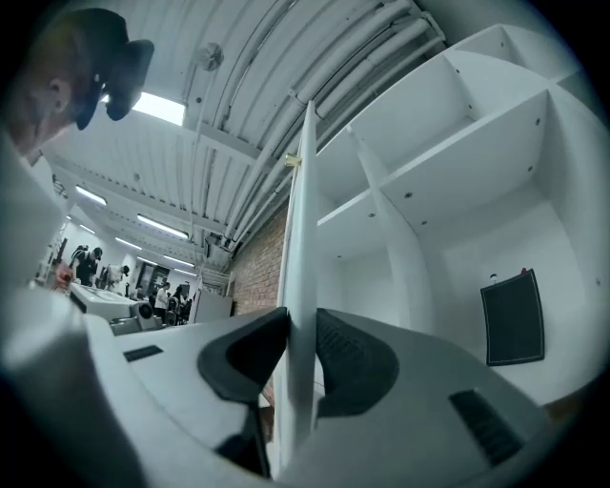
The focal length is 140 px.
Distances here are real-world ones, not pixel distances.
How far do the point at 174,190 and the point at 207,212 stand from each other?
706 millimetres

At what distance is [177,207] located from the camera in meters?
2.23

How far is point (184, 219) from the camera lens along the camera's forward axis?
2322 mm

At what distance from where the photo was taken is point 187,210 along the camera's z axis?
7.638 feet

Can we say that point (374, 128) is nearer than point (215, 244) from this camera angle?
Yes

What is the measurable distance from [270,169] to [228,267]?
350.2cm

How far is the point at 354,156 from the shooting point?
1.544 feet

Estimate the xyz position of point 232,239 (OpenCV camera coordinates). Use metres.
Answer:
(-1.325, -0.008, 2.470)

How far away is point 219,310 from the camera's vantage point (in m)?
1.79

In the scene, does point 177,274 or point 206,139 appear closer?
point 206,139

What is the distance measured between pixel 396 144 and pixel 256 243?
1.91m

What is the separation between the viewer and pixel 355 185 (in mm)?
586

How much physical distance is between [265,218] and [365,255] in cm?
174.2

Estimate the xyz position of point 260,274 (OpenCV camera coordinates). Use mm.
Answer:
(-458, 364, 1445)

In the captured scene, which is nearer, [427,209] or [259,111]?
[427,209]

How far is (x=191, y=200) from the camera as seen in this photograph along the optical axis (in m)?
1.98

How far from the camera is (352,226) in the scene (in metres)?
0.33

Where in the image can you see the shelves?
(458, 143)
